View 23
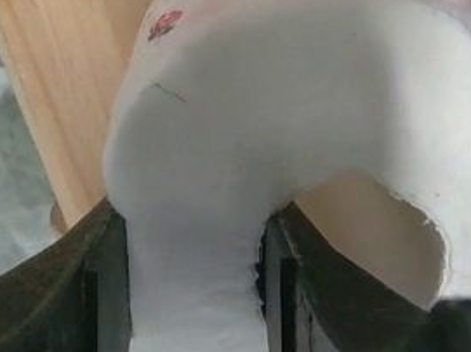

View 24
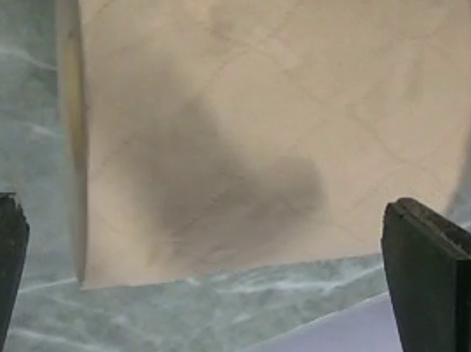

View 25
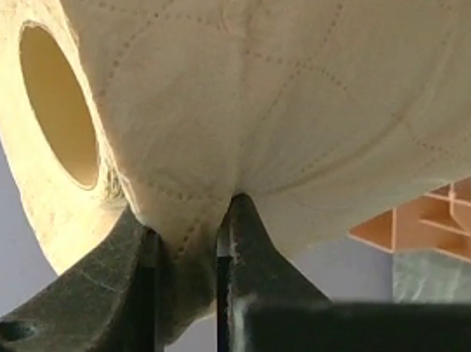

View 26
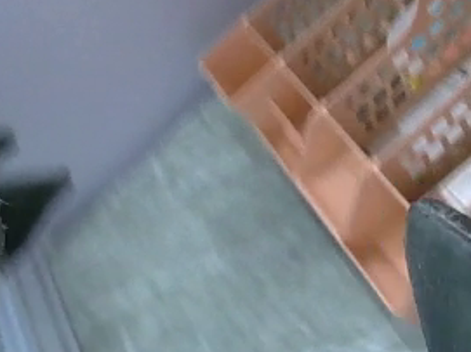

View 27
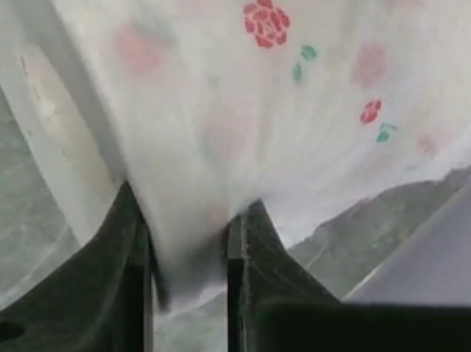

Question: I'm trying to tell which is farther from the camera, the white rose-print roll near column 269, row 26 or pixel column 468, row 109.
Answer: pixel column 468, row 109

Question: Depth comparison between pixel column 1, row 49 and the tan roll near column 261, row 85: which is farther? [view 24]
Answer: pixel column 1, row 49

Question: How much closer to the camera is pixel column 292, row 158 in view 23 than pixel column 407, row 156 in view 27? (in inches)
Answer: 0.9 inches

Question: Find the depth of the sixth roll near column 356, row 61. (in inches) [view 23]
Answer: 4.8 inches

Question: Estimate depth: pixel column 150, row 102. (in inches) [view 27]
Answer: 4.7 inches

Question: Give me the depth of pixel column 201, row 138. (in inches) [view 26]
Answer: 30.4 inches

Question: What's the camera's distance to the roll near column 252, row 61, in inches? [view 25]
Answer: 5.1 inches

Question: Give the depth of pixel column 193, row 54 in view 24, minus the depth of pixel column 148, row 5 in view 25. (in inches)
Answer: 1.4 inches

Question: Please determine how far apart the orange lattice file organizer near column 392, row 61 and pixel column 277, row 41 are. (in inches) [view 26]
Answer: 6.2 inches

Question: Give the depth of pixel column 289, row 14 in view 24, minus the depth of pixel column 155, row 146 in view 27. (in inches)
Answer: 1.8 inches

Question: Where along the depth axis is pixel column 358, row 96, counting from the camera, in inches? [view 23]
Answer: 4.9 inches

